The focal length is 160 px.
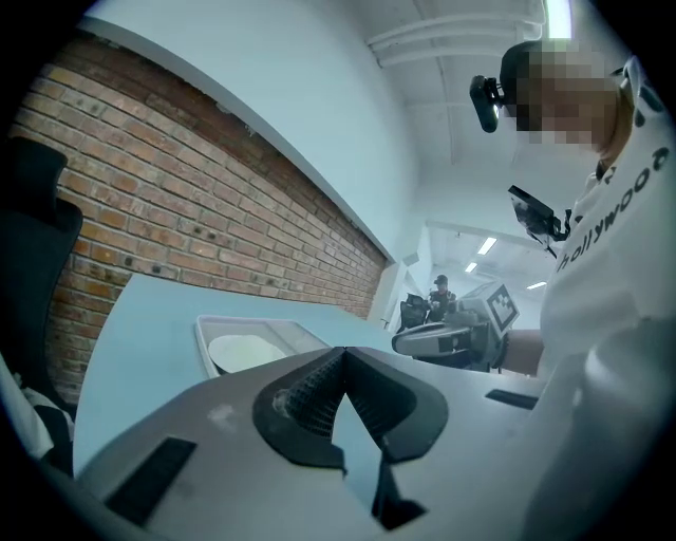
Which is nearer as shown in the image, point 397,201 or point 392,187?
point 392,187

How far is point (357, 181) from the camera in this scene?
3.180 feet

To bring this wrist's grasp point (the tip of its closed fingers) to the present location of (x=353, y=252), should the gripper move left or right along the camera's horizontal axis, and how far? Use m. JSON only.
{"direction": "right", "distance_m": 0.120}

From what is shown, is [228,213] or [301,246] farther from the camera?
[301,246]

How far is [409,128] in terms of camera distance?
1443 millimetres

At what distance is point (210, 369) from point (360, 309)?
170.5 cm

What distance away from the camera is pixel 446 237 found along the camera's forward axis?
10.268ft

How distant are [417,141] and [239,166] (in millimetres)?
2404

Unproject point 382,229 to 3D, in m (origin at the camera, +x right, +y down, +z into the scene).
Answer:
(0.414, -0.373, 1.444)

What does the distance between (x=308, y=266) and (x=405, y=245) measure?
1.490m

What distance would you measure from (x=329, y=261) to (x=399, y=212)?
1122mm

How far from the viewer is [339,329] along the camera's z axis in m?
0.748

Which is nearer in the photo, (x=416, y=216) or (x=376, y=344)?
(x=376, y=344)

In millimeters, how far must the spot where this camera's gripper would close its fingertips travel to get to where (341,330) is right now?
673

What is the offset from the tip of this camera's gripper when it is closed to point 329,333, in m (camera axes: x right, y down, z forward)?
(-0.048, 0.215, 0.535)

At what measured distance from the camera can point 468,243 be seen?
2961 millimetres

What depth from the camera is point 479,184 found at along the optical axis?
168.3 cm

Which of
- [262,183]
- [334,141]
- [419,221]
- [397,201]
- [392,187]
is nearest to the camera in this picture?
[262,183]

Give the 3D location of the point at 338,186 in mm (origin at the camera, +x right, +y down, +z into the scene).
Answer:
(-1, -473, 848)

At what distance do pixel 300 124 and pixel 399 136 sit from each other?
1.302 m

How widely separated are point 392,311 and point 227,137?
2.337m

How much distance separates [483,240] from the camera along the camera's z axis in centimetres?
269.8

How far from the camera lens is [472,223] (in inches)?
65.23

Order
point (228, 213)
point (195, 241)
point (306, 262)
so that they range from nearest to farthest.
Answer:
point (195, 241) < point (228, 213) < point (306, 262)

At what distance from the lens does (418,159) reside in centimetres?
194.7

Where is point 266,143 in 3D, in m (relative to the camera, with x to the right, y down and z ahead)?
(-0.330, -0.582, 0.585)

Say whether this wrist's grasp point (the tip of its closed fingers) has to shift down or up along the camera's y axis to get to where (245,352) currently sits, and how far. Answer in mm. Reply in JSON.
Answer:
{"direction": "down", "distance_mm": 116}
